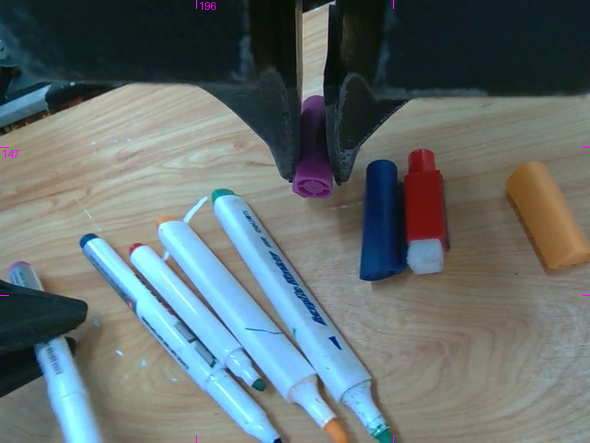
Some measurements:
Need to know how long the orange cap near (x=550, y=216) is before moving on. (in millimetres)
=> 32 mm.
